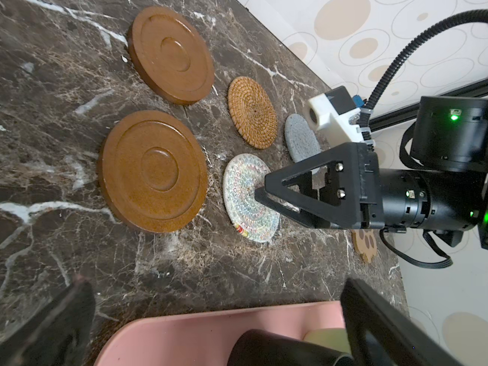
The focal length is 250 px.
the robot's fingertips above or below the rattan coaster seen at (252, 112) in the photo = below
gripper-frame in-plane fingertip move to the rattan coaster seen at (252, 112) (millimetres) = right: 55; down: 31
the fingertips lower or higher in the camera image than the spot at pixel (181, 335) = higher
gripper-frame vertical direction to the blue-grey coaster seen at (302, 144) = down
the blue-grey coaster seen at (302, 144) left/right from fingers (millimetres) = right: 154
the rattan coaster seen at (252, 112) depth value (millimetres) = 370
